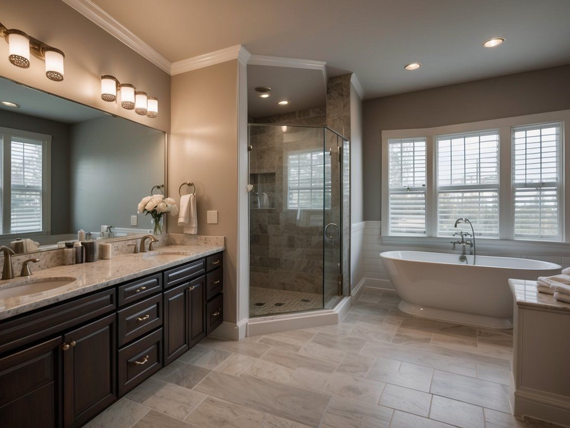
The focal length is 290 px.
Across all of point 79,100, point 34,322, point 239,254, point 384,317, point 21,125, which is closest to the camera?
point 34,322

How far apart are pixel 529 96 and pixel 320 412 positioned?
406 cm

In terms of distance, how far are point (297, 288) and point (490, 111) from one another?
3230 millimetres

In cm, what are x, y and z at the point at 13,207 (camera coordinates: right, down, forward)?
(-167, -4, 177)

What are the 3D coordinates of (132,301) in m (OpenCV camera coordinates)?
(-0.94, 0.53, 1.77)

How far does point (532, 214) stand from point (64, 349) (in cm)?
452

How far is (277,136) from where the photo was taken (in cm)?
329

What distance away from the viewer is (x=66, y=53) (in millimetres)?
2051

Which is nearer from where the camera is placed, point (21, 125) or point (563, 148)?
point (21, 125)

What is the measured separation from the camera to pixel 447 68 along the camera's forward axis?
3350 millimetres

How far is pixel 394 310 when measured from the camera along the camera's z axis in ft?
11.5

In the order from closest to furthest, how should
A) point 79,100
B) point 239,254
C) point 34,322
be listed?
point 34,322, point 79,100, point 239,254

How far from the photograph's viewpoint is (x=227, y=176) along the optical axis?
276 centimetres

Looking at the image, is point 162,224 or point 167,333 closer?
point 167,333

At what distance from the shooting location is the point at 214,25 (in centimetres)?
241

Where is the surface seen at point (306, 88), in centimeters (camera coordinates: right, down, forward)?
(27, -158, 366)

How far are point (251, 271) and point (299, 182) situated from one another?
1154mm

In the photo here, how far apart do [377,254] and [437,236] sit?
0.83m

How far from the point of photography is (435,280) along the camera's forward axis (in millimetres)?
3141

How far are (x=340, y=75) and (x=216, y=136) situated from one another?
1774 millimetres

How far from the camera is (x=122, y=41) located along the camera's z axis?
97.6 inches

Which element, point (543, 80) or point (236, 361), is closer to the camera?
point (236, 361)

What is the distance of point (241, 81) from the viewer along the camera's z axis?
2794 millimetres
